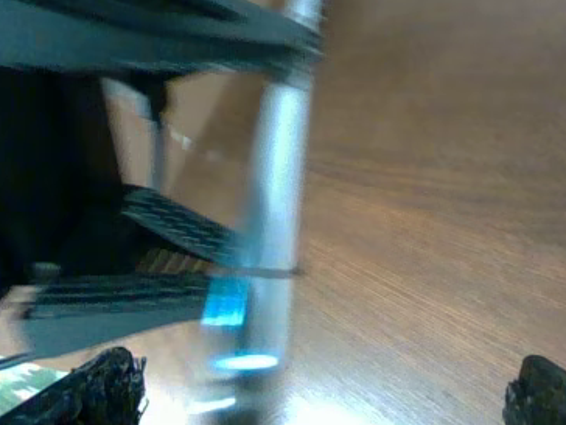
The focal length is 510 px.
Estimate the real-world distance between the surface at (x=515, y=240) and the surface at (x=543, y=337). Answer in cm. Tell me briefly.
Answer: The distance separating the surface at (x=515, y=240) and the surface at (x=543, y=337) is roughly 6.0cm.
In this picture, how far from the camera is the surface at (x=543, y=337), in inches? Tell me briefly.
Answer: The surface at (x=543, y=337) sits 9.9in from the camera.
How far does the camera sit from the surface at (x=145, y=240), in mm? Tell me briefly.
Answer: The surface at (x=145, y=240) has a depth from the camera of 184mm.
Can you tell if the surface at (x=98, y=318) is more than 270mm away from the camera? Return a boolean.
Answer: False
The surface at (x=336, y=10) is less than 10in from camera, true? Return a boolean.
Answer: False
